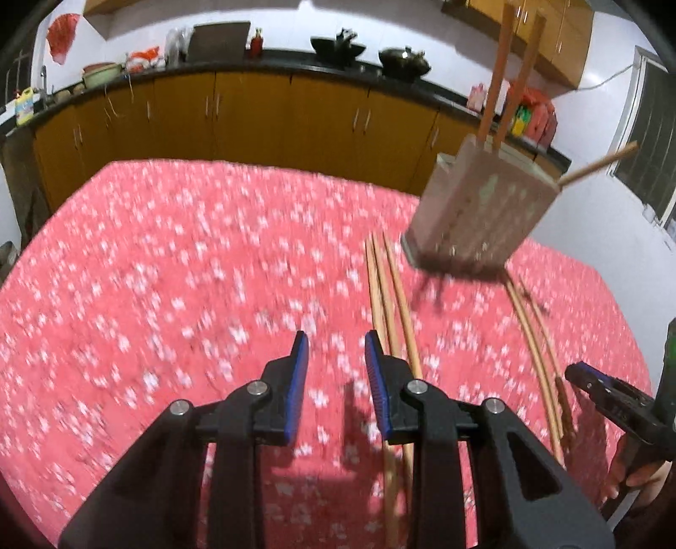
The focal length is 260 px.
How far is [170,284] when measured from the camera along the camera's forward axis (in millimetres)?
179

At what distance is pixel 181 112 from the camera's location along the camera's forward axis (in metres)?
0.960

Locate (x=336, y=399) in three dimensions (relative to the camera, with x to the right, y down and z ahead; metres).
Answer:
(0.000, 0.078, 0.152)

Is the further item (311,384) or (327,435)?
(311,384)

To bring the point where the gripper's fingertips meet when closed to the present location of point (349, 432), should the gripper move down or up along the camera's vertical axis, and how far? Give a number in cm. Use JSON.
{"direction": "down", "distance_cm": 6.1}

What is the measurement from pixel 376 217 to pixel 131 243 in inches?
10.82

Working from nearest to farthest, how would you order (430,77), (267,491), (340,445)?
(267,491) < (340,445) < (430,77)

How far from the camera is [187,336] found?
15.4 centimetres

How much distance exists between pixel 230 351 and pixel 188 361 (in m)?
0.030

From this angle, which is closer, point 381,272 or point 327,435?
point 327,435

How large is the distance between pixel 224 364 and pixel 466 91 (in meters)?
2.135

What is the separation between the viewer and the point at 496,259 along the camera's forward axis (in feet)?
0.843

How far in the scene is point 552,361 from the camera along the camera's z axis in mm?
206

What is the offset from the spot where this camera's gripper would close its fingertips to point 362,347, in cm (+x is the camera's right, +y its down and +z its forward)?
(1.9, 1.7, 5.3)

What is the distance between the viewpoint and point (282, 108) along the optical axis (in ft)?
3.426

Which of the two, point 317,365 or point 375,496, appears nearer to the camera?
point 375,496

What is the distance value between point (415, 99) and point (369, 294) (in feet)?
4.103

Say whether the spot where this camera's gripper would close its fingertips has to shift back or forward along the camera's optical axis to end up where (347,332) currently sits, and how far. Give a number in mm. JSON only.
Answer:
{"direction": "forward", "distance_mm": 58}

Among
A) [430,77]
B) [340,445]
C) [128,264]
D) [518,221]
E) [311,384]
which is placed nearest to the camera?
[340,445]

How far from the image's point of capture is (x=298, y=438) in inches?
5.06

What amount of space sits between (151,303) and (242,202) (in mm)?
154

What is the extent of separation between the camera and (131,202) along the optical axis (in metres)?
0.232

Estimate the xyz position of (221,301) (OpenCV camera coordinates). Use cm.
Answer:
(-8.7, 2.0, 18.1)

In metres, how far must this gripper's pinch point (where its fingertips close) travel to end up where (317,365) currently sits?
0.045

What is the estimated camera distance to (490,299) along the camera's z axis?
254mm

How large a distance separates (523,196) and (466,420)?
0.706ft

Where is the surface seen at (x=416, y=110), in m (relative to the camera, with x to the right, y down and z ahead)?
(0.401, -0.832, 1.070)
